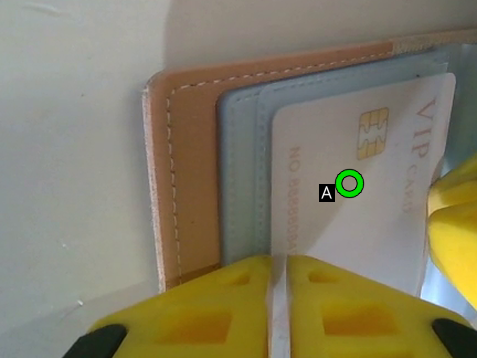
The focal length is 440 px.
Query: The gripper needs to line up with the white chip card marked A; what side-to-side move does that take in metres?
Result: right by 0.016 m
